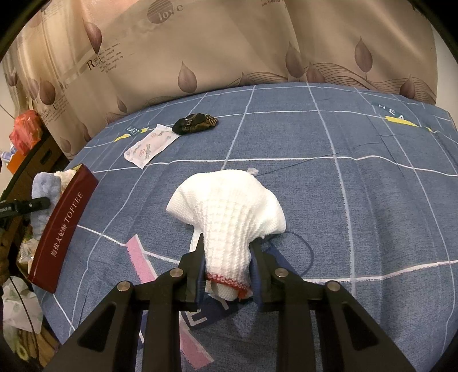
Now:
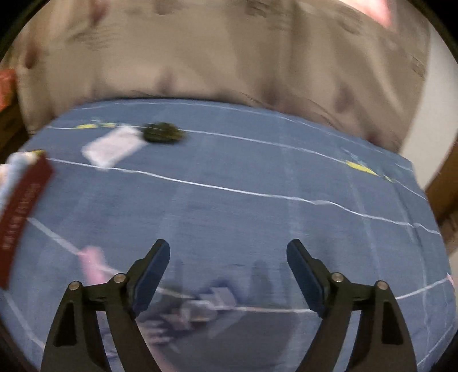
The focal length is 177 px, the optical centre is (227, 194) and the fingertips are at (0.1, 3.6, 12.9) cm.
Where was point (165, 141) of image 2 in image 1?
[200, 130]
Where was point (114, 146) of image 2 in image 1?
[151, 145]
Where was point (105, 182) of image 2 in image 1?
[145, 178]
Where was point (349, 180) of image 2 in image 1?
[390, 134]
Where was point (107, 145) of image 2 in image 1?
[144, 146]
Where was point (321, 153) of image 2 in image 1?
[357, 112]
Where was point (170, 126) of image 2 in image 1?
[202, 115]
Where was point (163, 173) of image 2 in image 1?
[201, 157]
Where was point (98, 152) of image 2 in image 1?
[136, 155]
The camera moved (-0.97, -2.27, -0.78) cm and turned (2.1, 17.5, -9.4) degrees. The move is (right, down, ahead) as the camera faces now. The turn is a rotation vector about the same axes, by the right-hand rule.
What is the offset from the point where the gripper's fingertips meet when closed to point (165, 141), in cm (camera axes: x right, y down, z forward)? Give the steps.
Same point in image 1: (200, 130)
Lens distortion: small
Without the rotation = (200, 130) rotated by (-2.1, -17.5, 9.4) degrees = (153, 123)
Disparity in y = 123 - 141 = -18 px
Pixels from centre = 123 - 194 = -71 px
Depth = (focal length × move down - pixels from centre × move ahead) / disparity = (177 × (-2.27) - (-71) × (-0.78)) / (-18) = (-401.79 - 55.38) / (-18) = -457.17 / (-18) = 25.4 cm
Right of the camera ≈ -9.7 cm
Down from the camera ≈ -8.2 cm
From the fingertips = (right, down, depth) - fingertips = (-9.7, -8.2, 25.4) - (0.1, 3.6, 12.9) = (-9.8, -11.8, 12.5) cm
Between the fingers? no
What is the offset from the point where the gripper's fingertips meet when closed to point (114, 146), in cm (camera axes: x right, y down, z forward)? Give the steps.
Same point in image 1: (151, 145)
Lens distortion: too large to triangulate
Depth by eye ≈ 22.9 cm
Right of the camera ≈ -17.8 cm
Down from the camera ≈ -7.5 cm
From the fingertips = (right, down, depth) - fingertips = (-17.8, -7.5, 22.9) - (0.1, 3.6, 12.9) = (-17.9, -11.1, 10.0) cm
Between the fingers? no
